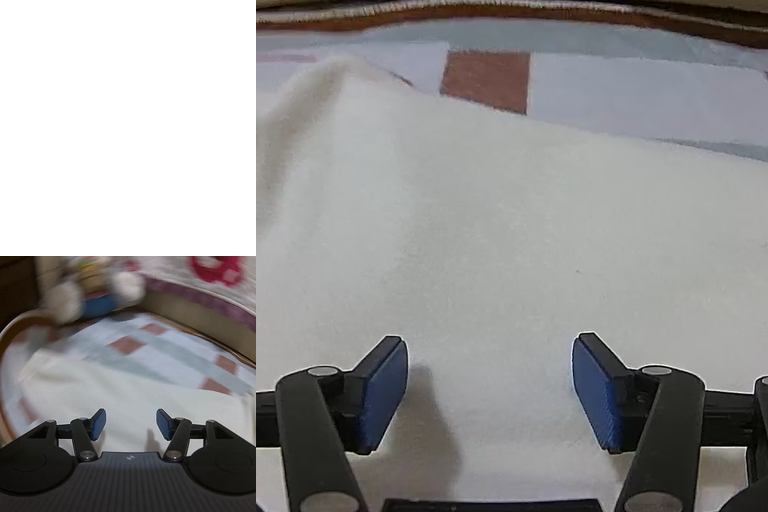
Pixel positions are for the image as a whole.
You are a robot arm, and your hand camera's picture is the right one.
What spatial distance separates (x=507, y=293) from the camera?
0.181 meters

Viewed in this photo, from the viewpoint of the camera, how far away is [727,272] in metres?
0.189

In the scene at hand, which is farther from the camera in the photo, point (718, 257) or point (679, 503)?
point (718, 257)

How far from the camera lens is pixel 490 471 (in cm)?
14.9

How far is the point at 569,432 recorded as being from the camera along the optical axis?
15.6 centimetres

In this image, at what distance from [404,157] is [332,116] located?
3.7 centimetres

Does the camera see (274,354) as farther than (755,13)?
No

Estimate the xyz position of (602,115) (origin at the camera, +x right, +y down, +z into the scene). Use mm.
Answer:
(45, -68, 259)

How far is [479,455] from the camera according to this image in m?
0.150

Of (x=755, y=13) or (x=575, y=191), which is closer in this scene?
(x=575, y=191)

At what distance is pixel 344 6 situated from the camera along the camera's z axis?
328 mm

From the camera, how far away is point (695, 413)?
8.1 cm

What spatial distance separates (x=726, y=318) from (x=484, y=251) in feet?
0.288

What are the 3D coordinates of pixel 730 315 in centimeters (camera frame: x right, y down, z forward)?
(7.6, 2.1, 17.9)

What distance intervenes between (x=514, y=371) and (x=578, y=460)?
3.3cm

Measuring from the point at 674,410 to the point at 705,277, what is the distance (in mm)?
115

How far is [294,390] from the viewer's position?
8.8 centimetres
